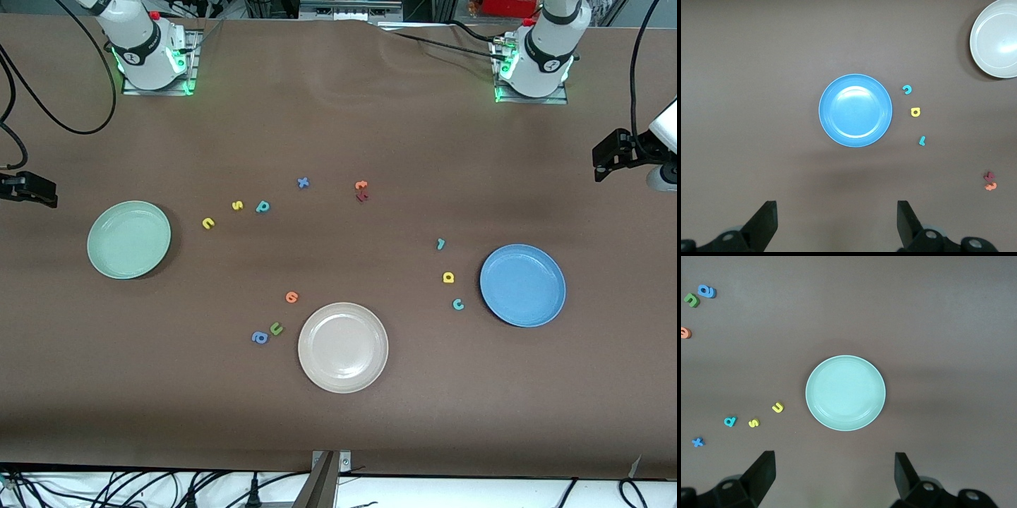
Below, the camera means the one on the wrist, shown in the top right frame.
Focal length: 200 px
depth of the blue plate at (855,110)
In centimetres, please.
56.3
In this image, is the blue plate at (855,110) narrower than 30 centimeters?
Yes.
